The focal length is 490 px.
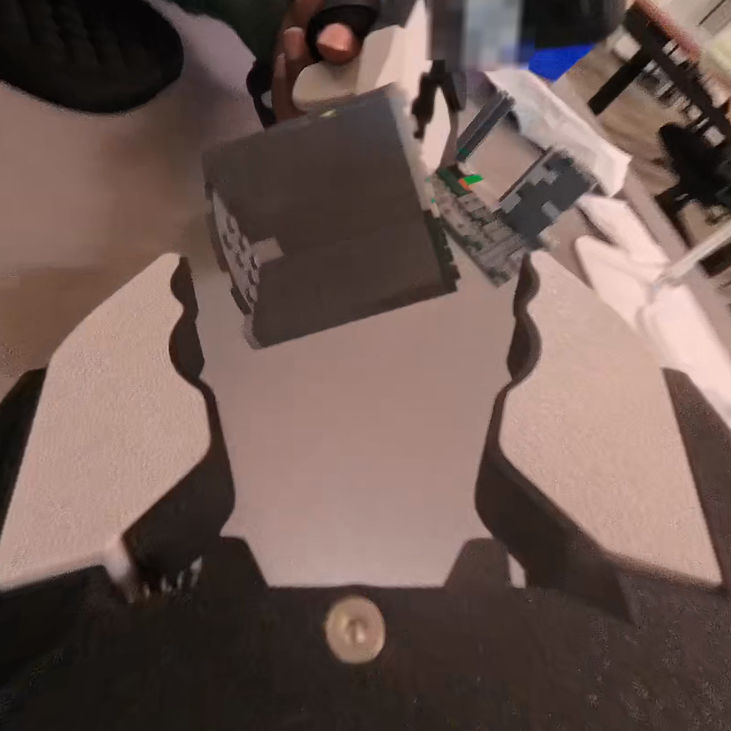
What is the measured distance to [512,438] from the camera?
7.8cm

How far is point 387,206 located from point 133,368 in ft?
0.30

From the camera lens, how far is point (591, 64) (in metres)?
3.88

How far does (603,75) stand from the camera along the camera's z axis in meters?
3.83

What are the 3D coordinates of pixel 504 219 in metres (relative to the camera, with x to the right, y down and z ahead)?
(0.124, -0.133, 0.426)

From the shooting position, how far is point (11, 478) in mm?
71

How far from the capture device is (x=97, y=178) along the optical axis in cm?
24.7

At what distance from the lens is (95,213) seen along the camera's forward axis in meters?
0.24

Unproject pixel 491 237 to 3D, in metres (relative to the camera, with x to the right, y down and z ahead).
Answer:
(0.103, -0.108, 0.394)

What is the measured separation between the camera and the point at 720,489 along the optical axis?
0.07m

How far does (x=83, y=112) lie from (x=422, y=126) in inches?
7.98

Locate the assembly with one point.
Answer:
(327, 216)

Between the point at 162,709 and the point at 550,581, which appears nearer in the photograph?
the point at 162,709

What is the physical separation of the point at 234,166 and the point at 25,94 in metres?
0.21

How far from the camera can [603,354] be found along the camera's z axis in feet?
0.30

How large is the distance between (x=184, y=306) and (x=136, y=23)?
1.011ft
